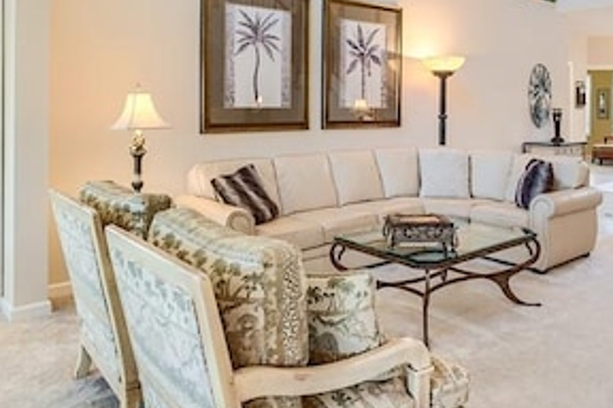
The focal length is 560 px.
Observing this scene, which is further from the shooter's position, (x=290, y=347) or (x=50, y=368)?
(x=50, y=368)

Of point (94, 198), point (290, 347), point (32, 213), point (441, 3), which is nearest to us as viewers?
point (290, 347)

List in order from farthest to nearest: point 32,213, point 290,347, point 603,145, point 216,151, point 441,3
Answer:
point 603,145 > point 441,3 > point 216,151 > point 32,213 > point 290,347

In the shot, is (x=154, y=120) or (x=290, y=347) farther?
(x=154, y=120)

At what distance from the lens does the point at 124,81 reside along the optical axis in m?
4.11

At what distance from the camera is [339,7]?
5.08 m

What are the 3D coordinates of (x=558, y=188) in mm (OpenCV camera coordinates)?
(2135, -140, 4572)

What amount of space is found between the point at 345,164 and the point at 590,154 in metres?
8.94

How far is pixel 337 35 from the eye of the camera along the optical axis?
513 cm

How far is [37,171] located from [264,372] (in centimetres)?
269

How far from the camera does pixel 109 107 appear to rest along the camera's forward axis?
4080 mm

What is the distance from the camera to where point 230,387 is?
142 cm

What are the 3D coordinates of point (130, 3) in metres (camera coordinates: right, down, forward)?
(-1.25, -1.46, 4.01)

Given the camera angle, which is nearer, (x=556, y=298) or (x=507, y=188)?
(x=556, y=298)

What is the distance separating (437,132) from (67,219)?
468 cm

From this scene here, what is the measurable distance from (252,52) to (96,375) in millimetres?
2708

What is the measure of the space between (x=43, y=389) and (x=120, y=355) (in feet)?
2.63

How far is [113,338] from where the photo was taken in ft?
7.43

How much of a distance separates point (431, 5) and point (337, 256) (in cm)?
326

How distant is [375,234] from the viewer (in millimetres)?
3801

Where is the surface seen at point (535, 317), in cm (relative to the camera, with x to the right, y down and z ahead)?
(140, 67, 344)

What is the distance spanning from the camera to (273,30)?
4722 millimetres

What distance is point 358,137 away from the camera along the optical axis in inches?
218
